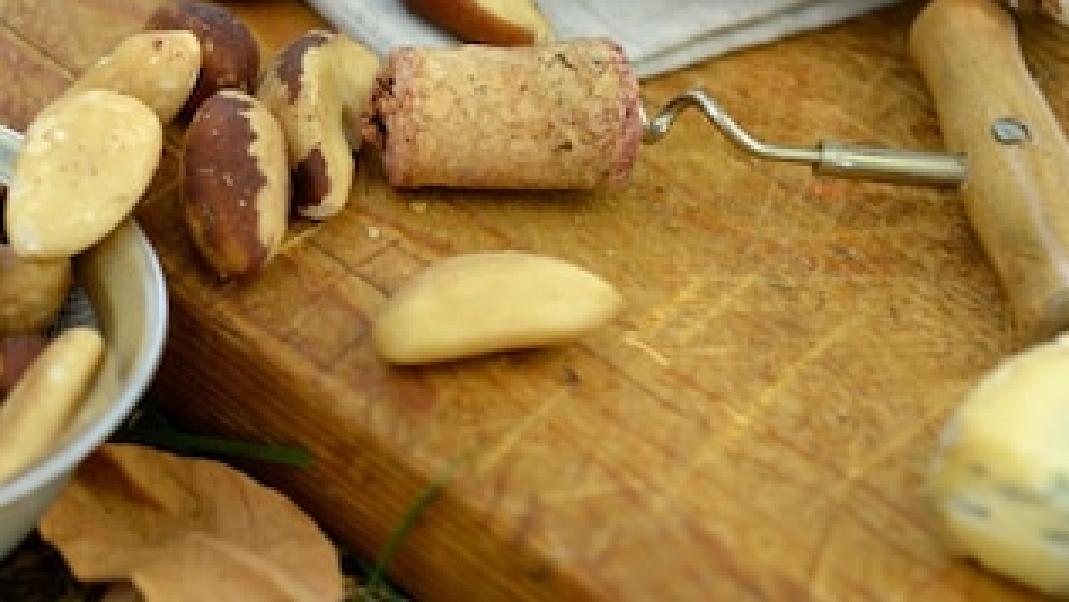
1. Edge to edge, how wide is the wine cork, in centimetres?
About 2.3 centimetres.
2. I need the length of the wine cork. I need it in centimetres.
About 4.6 centimetres.
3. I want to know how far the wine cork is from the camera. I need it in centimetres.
About 55.5 centimetres.
